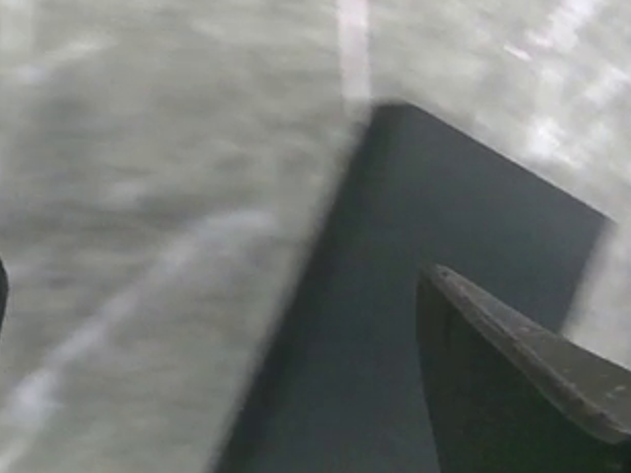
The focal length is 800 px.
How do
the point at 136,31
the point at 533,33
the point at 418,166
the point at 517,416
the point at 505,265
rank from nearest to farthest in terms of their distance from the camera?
the point at 517,416, the point at 136,31, the point at 418,166, the point at 505,265, the point at 533,33

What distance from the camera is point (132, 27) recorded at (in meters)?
0.232

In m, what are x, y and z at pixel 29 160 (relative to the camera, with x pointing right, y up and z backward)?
(-0.082, 0.022, -0.224)

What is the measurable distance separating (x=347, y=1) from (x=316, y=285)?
0.311ft

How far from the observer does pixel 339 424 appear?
0.257 metres

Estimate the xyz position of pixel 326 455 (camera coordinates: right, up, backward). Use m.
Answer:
(0.003, -0.068, -0.257)

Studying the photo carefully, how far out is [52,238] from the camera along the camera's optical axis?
0.757ft

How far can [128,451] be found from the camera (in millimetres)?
253

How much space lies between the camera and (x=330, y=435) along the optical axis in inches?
10.09

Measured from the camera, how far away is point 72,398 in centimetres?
24.1

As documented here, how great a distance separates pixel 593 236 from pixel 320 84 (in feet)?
0.372

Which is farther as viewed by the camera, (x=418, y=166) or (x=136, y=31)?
(x=418, y=166)

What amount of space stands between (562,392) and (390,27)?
0.203 meters

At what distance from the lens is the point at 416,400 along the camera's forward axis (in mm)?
270

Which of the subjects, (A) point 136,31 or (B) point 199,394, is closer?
(A) point 136,31

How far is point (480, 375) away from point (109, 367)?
0.525 ft

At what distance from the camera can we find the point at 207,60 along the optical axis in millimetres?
244

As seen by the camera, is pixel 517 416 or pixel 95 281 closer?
pixel 517 416

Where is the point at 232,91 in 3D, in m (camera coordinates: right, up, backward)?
(-0.026, 0.046, -0.250)

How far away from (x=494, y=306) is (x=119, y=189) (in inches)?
5.73

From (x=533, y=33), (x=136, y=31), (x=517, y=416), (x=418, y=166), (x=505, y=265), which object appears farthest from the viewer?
(x=533, y=33)

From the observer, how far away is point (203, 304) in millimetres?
257

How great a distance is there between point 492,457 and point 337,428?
0.154m
